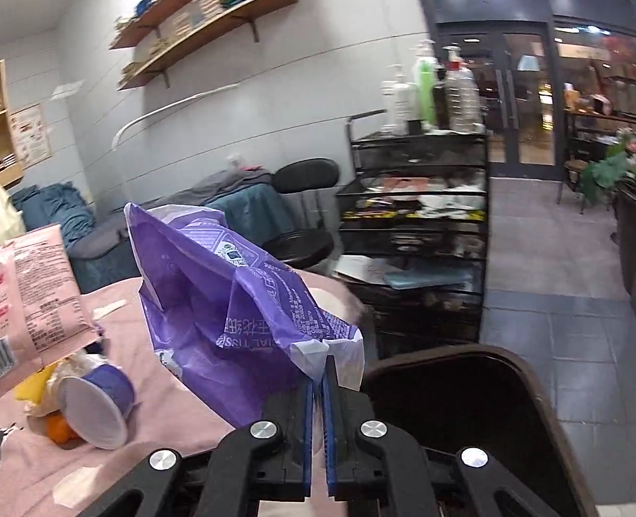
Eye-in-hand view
Prompt: quick q: the surface at (581, 249) farther from cam than the surface at (480, 81)? Answer yes or no.
Response: no

Prompt: Work out how far the surface at (480, 81) is from the surface at (467, 91). Report lengths in m. Just the number.
Response: 3.65

Prompt: Which is the closer of the two, the surface at (566, 112) or the surface at (467, 91)?
Response: surface at (467, 91)

Prompt: What's the distance from my viewpoint to the surface at (512, 49)? Report lengths in m. Just the number.
Response: 2.85

Prompt: At what distance from the camera does the surface at (423, 179) appear? Report lengths in m. Just the number.
Response: 0.70

Prompt: What's the distance from my viewpoint to the surface at (60, 285)? Report lengths in m. Just the number.
Response: 0.17

Prompt: The surface at (423, 179) is how far from the surface at (566, 112)? Report lengths in m. Just the number.
Response: 3.80

